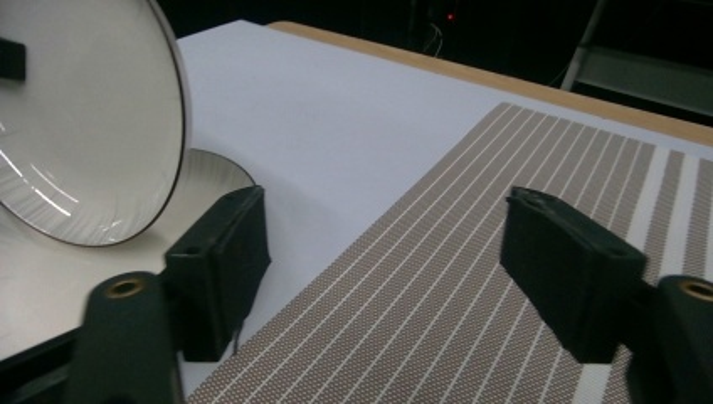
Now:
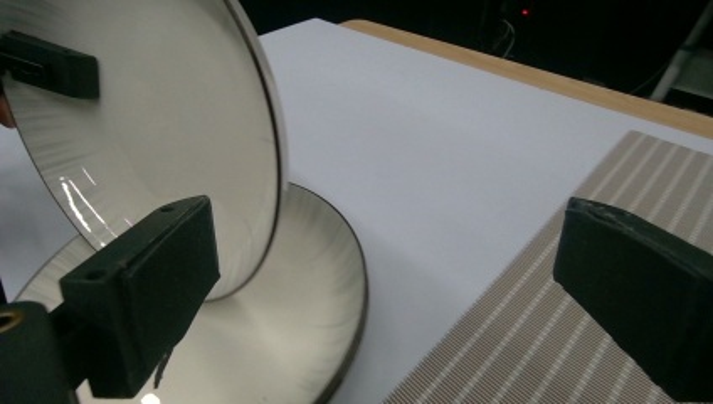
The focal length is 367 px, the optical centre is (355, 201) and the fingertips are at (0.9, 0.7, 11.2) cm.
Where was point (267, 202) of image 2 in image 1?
[173, 160]
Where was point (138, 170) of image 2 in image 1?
[57, 140]
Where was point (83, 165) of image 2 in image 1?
[1, 139]
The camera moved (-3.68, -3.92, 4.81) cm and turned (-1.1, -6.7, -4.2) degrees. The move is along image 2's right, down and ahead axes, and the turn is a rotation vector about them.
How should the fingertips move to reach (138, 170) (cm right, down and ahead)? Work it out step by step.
Same point in image 1: (57, 140)
Lens distortion: small
Corrected for the turn = (57, 140) rotated by (1.1, 6.7, 4.2) degrees = (126, 119)
Shift in y = 119 - 170 = -51 px
Pixels from centre = 119 - 201 = -82 px
Depth = (focal length * move down - pixels from centre * move ahead) / shift = (367 * (-3.92) - (-82) * 4.81) / (-51) = (-1438.64 - (-394.42)) / (-51) = -1044.22 / (-51) = 20.5 cm
Right of the camera = (x - centre x) * depth / focal length = (138 - 355) * 20.5 / 367 = -12.1 cm
Down from the camera = (y - centre y) * depth / focal length = (170 - 201) * 20.5 / 367 = -1.7 cm
From the fingertips = (right, down, depth) - fingertips = (-12.1, -1.7, 20.5) - (0.9, 0.7, 11.2) = (-13.0, -2.4, 9.3) cm
Would the fingertips close on that exact spot? no
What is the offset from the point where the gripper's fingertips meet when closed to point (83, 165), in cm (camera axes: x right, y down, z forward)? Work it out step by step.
Same point in image 1: (1, 139)
Lens distortion: small
Corrected for the turn = (1, 139) rotated by (1.1, 6.7, 4.2) degrees = (80, 116)
Shift in y = 116 - 165 = -49 px
Pixels from centre = 116 - 201 = -85 px
Depth = (focal length * move down - pixels from centre * move ahead) / shift = (367 * (-3.92) - (-85) * 4.81) / (-49) = (-1438.64 - (-408.85)) / (-49) = -1029.79 / (-49) = 21.0 cm
Right of the camera ≈ -15.8 cm
Down from the camera ≈ -2.1 cm
From the fingertips = (right, down, depth) - fingertips = (-15.8, -2.1, 21.0) - (0.9, 0.7, 11.2) = (-16.7, -2.8, 9.8) cm
Would the fingertips close on that exact spot? no
